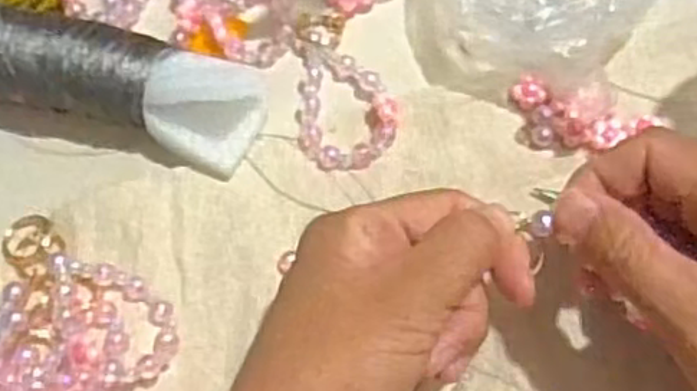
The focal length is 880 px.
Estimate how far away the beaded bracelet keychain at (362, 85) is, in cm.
39.5
